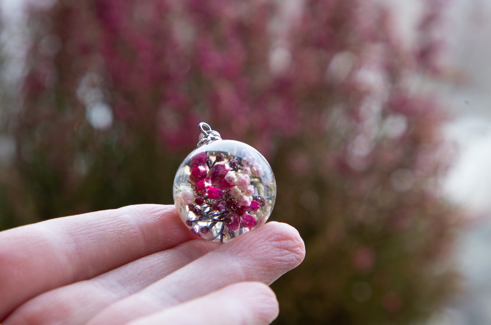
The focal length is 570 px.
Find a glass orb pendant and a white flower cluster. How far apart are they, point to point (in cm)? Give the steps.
Glass orb pendant: pixel (223, 187), depth ≈ 15.3 cm
White flower cluster: pixel (240, 186), depth ≈ 15.2 cm
Difference in the image plane ≈ 0.5 cm
Depth difference = 15.3 - 15.2 = 0.1 cm
Total distance = √(difference in the image plane² + depth difference²) = √(0.5² + 0.1²) = 0.5 cm
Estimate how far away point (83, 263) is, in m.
0.160
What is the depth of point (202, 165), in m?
0.156
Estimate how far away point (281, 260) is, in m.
0.144
